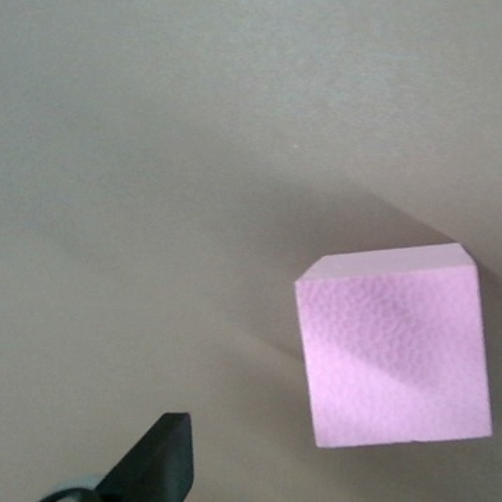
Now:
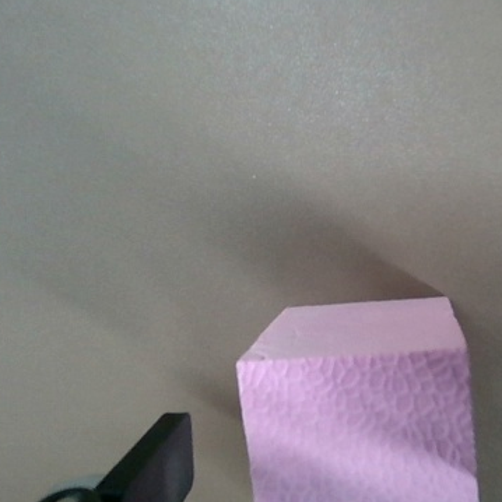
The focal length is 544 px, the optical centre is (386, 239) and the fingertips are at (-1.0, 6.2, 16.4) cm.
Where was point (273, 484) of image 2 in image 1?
[324, 377]
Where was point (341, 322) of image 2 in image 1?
[374, 259]
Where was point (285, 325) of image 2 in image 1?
[327, 263]
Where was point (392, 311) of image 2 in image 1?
[414, 251]
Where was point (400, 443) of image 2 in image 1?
[425, 343]
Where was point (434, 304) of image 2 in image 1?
[448, 246]
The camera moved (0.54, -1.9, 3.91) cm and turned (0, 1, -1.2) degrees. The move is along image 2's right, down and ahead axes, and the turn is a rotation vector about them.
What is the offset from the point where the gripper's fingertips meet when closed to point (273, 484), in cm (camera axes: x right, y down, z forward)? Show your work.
Match in image 1: (324, 377)
Lens distortion: small
With the camera's turn undone = (324, 377) rotated by (0, -1, 1.2) degrees = (311, 376)
Parallax in y = 376 - 484 = -108 px
Pixels from centre = 376 - 239 = 137 px
Depth = (focal length · move down - pixels from centre · move ahead) / parallax = (544 · (-1.9) - 137 · 3.91) / (-108) = (-1033.6 - 535.67) / (-108) = -1569.27 / (-108) = 14.5 cm
Right of the camera = (x - centre x) · depth / focal length = (273 - 386) · 14.5 / 544 = -3.0 cm
Down from the camera = (y - centre y) · depth / focal length = (484 - 239) · 14.5 / 544 = 6.5 cm
From the fingertips = (right, down, depth) - fingertips = (-3.0, 6.5, 14.5) - (-1.0, 6.2, 16.4) = (-2.0, 0.3, -1.9) cm
If I closed now, would that point be between the fingertips? yes
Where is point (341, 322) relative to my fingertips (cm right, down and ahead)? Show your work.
Match in image 1: (374, 259)
Lens distortion: small
With the camera's turn undone = (374, 259) rotated by (0, -1, 1.2) degrees = (364, 259)
Parallax in y = 259 - 322 = -63 px
Pixels from centre = 259 - 239 = 20 px
Depth = (focal length · move down - pixels from centre · move ahead) / parallax = (544 · (-1.9) - 20 · 3.91) / (-63) = (-1033.6 - 78.2) / (-63) = -1111.8 / (-63) = 17.6 cm
Right of the camera = (x - centre x) · depth / focal length = (341 - 386) · 17.6 / 544 = -1.5 cm
Down from the camera = (y - centre y) · depth / focal length = (322 - 239) · 17.6 / 544 = 2.7 cm
From the fingertips = (right, down, depth) - fingertips = (-1.5, 2.7, 17.6) - (-1.0, 6.2, 16.4) = (-0.5, -3.5, 1.2) cm
If I closed now, would that point be between the fingertips? no
